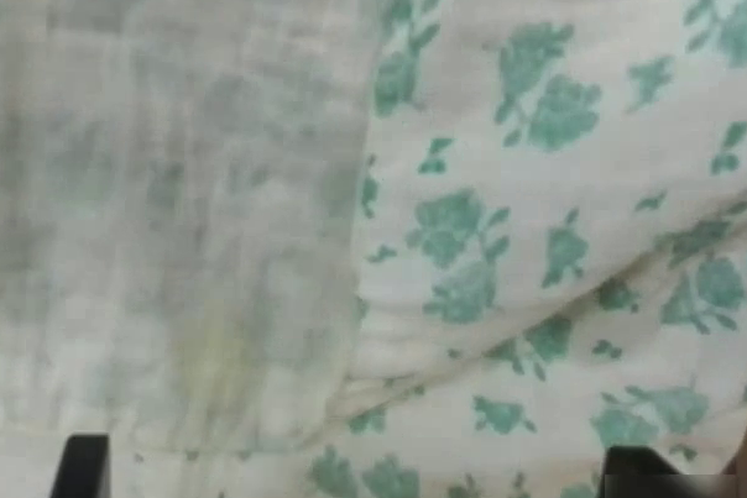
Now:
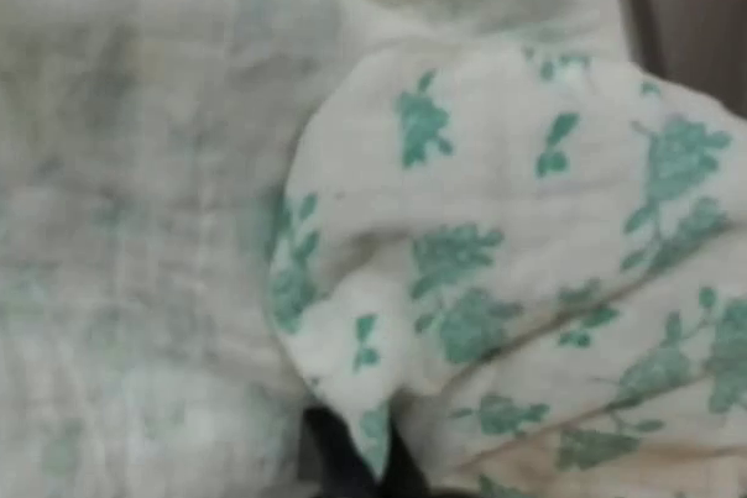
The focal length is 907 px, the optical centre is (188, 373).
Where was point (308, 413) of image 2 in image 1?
moved
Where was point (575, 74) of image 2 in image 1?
out of view
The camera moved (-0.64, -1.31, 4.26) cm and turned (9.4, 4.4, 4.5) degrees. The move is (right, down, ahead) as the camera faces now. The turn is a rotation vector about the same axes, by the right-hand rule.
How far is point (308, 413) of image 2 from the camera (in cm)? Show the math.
Match in image 1: it moved, so can't triangulate
Depth by eye ~ 16.3 cm
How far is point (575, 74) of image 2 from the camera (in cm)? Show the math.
Match in image 1: out of view, so can't triangulate
Depth by eye ~ 14.5 cm
